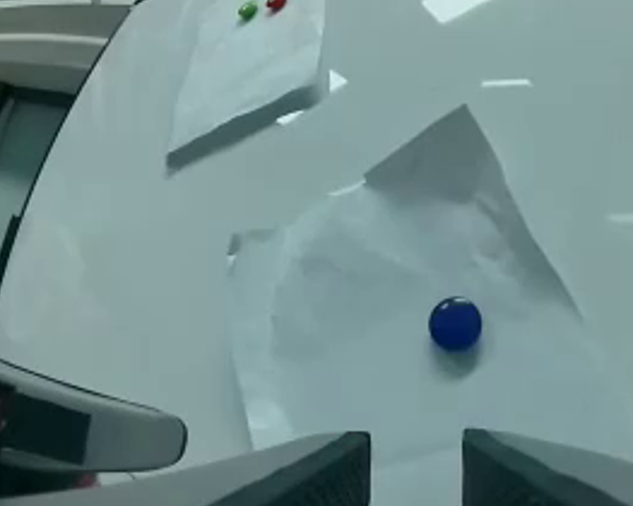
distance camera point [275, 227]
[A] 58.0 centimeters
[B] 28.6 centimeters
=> [B] 28.6 centimeters
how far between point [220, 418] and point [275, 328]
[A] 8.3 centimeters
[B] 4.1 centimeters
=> [A] 8.3 centimeters
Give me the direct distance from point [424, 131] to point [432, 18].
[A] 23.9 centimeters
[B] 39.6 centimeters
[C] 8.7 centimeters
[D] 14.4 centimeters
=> [D] 14.4 centimeters
